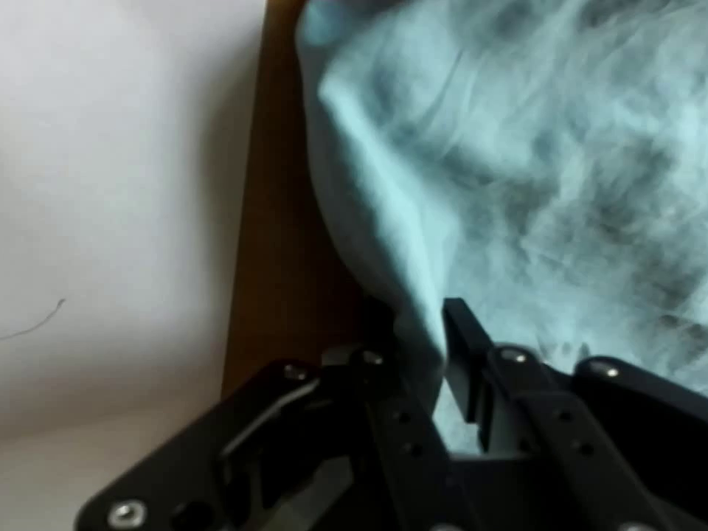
**Question:** Let me know the depth of the spot at (705,254).
**Answer:** ~19.2 centimeters

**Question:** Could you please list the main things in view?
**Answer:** In view are a light blue-green fabric, a black gripper, a brown surface that looks like wood, and a pale whitish surface.

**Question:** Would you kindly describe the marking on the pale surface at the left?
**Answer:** There is a thin, dark, curved line on the pale surface, which looks like a hair, thread or pen mark.

**Question:** Report the depth value at the cloth @ (582,184).
**Answer:** ~16.4 centimeters

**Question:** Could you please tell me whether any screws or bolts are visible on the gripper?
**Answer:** Yes, several shiny screw or bolt heads are visible on the gripper.

